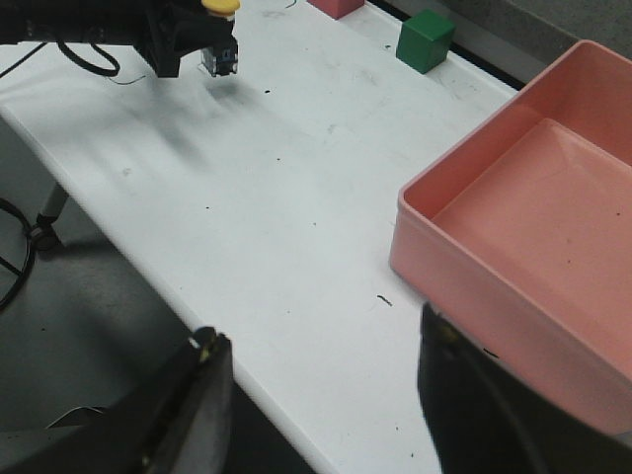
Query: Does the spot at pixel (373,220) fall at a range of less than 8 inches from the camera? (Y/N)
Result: N.
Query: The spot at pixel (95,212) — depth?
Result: 18.8 inches.
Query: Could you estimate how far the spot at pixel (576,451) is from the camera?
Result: 2.5 inches.
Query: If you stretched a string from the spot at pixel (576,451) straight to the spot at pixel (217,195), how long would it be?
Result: 18.0 inches.
